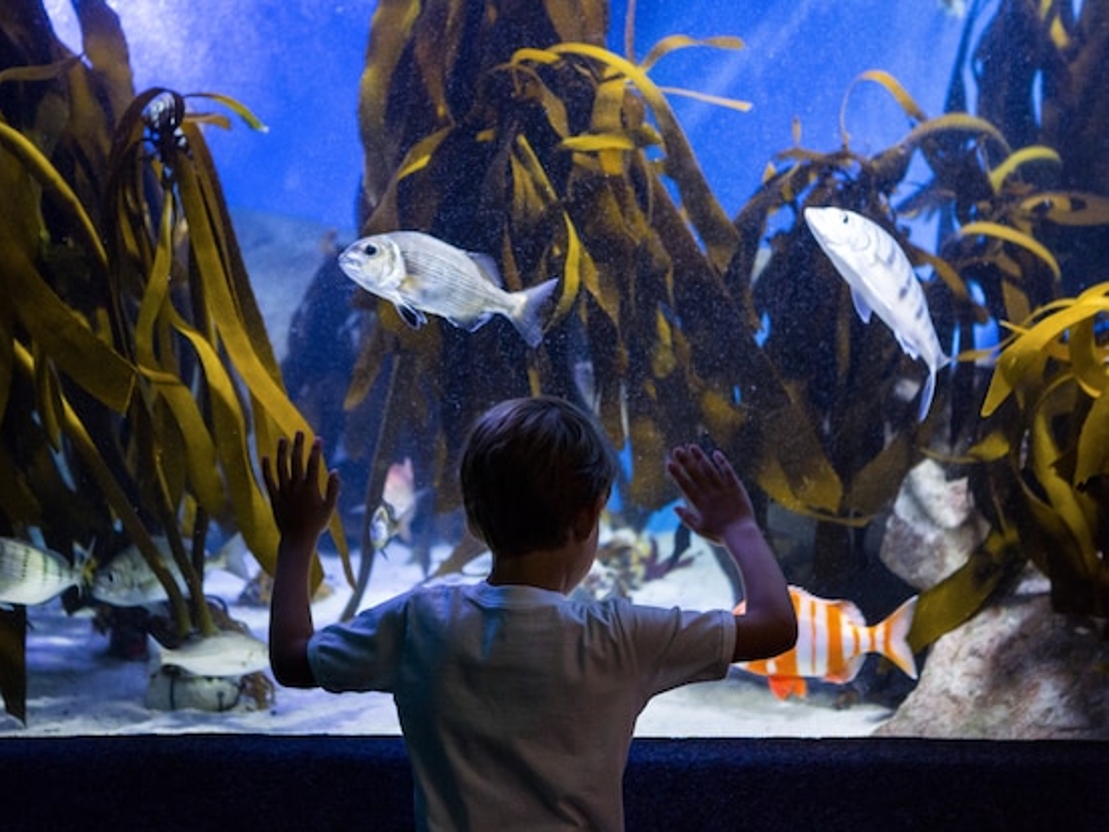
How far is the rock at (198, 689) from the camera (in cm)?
328.5
